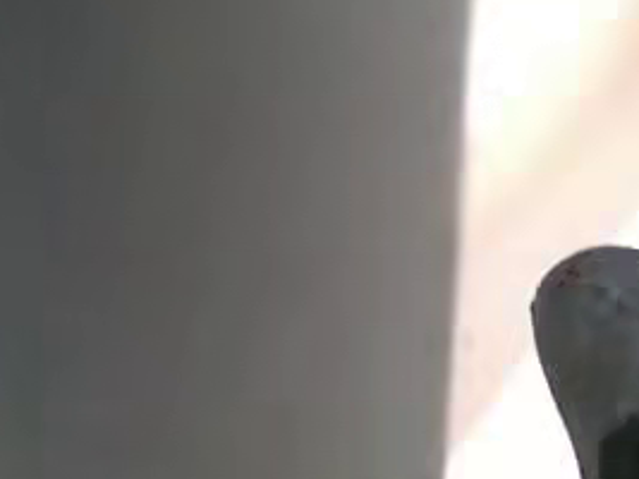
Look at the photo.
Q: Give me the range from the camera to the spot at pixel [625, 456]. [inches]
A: Estimated at 3.2 in.
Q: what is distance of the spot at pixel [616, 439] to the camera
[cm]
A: 8.2 cm, roughly.
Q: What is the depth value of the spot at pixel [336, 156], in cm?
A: I'd say 5.6 cm.
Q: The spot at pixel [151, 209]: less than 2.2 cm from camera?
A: Nope
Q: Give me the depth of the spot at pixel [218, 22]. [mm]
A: It's roughly 49 mm from the lens.
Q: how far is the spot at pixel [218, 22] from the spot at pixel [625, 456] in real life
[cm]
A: Roughly 5.1 cm in a straight line.
